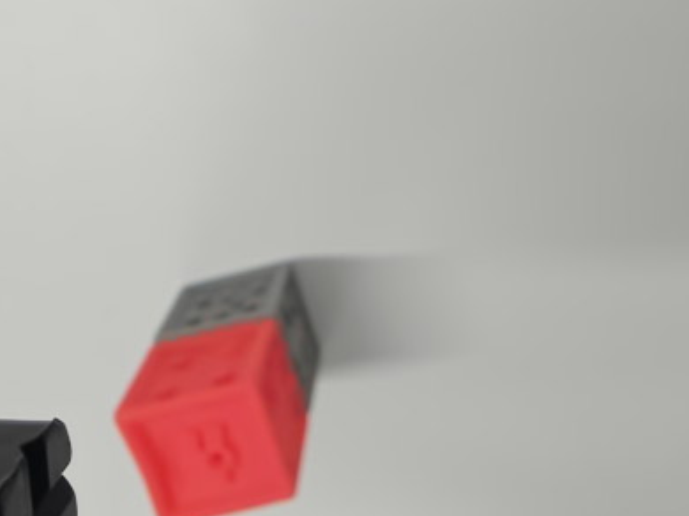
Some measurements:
Tell me the distance from the camera to the red cube. Reply in plain English. Write 'N/A' for anything that's not in the picture. The red cube has a depth from the camera of 34.6 cm.
Checking: how far is the grey cube from my camera right now? Reply in plain English. Write 'N/A' for anything that's not in the picture. The depth at the grey cube is 41.1 cm.
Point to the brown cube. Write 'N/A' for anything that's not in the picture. N/A
What's the camera depth reading for pixel x=50, y=25? Reply in plain English. The depth of pixel x=50, y=25 is 39.7 cm.
